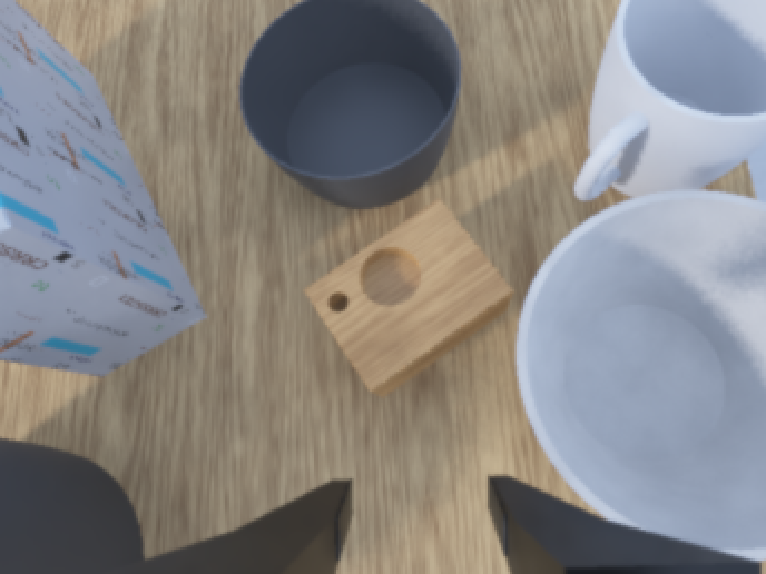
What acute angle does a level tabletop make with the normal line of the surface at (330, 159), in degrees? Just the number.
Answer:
90
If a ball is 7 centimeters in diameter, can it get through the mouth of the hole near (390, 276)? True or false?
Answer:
False
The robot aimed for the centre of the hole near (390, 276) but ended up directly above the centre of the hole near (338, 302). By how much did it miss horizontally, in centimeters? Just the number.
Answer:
3
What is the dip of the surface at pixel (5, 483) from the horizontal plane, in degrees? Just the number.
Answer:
88
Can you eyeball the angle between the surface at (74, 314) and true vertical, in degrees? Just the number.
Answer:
0
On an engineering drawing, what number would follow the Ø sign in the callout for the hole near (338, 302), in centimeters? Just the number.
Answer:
1
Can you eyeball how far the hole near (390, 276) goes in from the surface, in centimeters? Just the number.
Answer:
1
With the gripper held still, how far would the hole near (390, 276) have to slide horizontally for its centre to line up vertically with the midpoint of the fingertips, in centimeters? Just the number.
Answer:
11
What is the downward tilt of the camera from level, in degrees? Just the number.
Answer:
70
